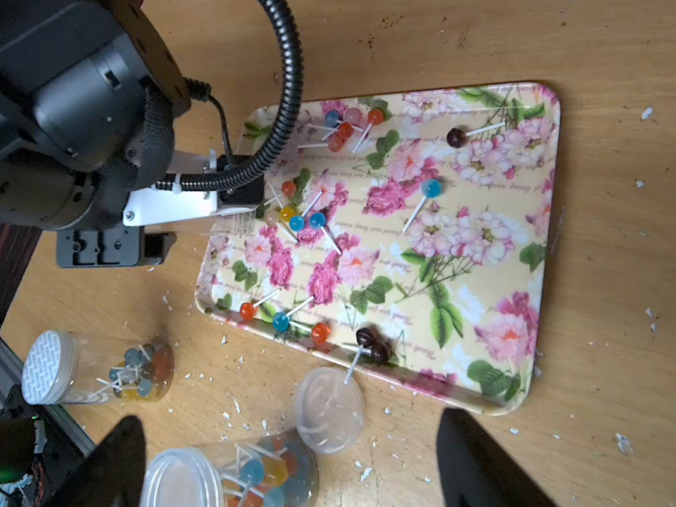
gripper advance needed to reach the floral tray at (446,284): 16.9 centimetres
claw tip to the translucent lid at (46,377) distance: 30.7 centimetres
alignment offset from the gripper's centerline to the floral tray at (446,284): right by 11.2 centimetres and down by 8.5 centimetres
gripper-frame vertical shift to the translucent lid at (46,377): down by 17.1 centimetres
